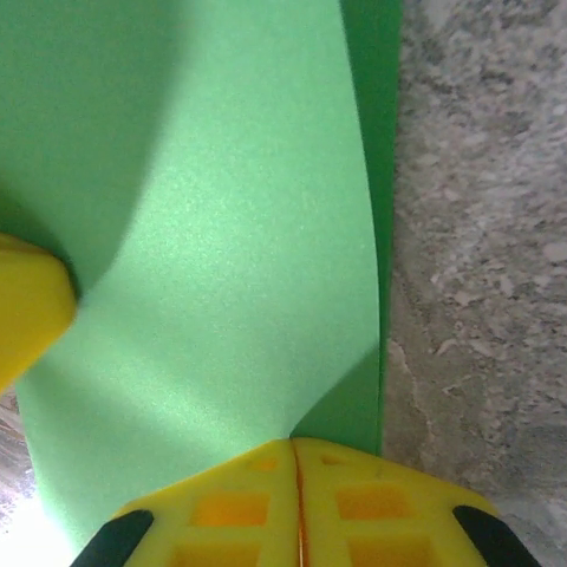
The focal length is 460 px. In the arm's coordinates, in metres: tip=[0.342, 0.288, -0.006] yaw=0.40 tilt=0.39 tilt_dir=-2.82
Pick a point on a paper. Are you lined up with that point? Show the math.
Paper: pixel (204, 236)
Going straight down, the gripper lands at: (305, 458)
Error right in the picture: about -0.015 m
Error up in the picture: about 0.047 m
Picture right, in the arm's axes = (cos(yaw), sin(yaw)) = (cos(0.40), sin(0.40)) = (0.921, 0.389)
Picture up, in the arm's axes = (-sin(yaw), cos(yaw)) = (-0.389, 0.921)
Move = error right * picture right + error up * picture up = -0.015 * (0.921, 0.389) + 0.047 * (-0.389, 0.921) = (-0.032, 0.037) m
New position = tip + move = (0.342, 0.288) + (-0.032, 0.037) = (0.310, 0.325) m
Length of the move = sqrt((-0.032)^2 + 0.037^2) = 0.049 m
Lined up (within 0.02 m)? 0.049 >= 0.02, so no
